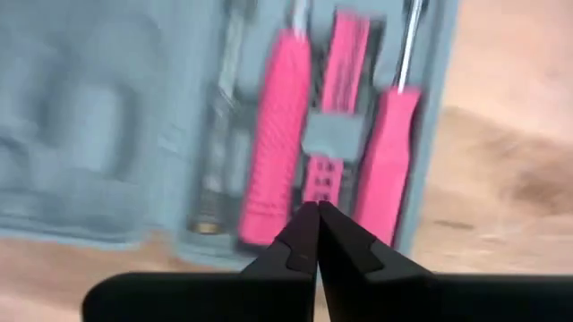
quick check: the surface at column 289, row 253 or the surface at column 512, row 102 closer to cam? The surface at column 289, row 253.
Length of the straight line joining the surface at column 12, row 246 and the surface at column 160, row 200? ~8.5 centimetres.
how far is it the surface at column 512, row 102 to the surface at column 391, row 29 ~8.3 centimetres.
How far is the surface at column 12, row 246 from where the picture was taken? ~15.7 centimetres.
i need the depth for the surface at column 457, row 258 ~16.9 centimetres.
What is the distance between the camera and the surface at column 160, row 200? ~15.9 centimetres.
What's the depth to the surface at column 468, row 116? ~16.5 centimetres.
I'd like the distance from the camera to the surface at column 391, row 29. ~15.6 centimetres.
